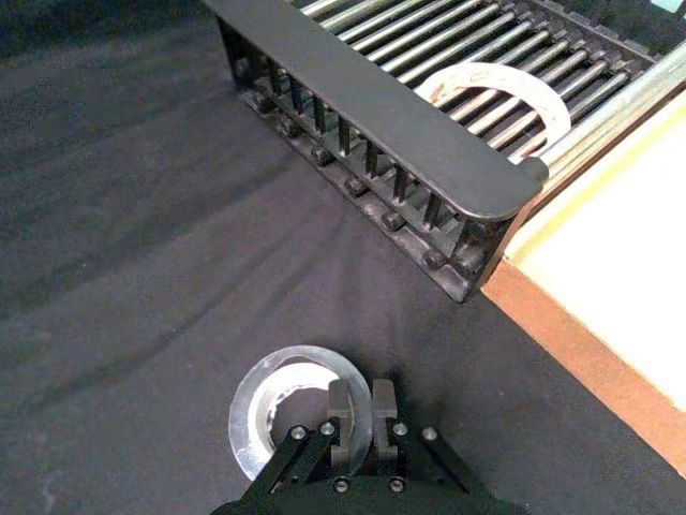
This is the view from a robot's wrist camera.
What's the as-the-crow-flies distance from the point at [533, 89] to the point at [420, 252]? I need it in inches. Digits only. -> 5.4
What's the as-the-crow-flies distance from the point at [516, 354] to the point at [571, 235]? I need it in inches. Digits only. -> 3.2
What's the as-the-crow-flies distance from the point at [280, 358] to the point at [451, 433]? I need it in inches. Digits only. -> 3.3
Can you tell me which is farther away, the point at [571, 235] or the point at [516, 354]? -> point at [571, 235]
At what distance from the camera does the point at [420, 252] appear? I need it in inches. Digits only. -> 9.1
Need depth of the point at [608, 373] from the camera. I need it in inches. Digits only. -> 7.1
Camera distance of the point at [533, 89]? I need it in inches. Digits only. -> 10.6
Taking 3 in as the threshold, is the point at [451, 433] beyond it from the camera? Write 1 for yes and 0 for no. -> 1
